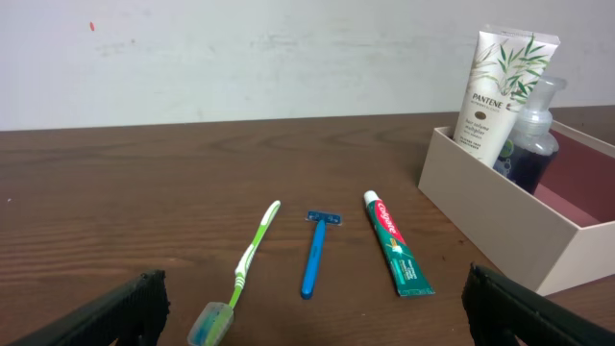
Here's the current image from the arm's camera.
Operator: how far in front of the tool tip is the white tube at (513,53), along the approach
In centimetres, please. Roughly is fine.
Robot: 24 centimetres
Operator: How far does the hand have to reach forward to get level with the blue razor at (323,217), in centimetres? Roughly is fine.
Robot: 23 centimetres
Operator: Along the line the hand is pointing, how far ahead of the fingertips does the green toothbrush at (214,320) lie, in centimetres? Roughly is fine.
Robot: 10 centimetres
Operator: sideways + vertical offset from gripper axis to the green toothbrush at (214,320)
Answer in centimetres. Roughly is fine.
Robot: 8 centimetres left and 14 centimetres down
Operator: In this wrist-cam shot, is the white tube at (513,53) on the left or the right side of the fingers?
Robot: right
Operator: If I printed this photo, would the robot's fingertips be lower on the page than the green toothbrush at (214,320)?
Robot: no
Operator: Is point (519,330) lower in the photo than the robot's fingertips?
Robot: yes
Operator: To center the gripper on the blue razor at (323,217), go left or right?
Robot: right
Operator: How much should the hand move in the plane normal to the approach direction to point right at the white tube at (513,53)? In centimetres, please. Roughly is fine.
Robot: 19 centimetres right and 5 centimetres up
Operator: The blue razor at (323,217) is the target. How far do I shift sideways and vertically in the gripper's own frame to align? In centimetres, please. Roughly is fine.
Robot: 2 centimetres right and 13 centimetres down
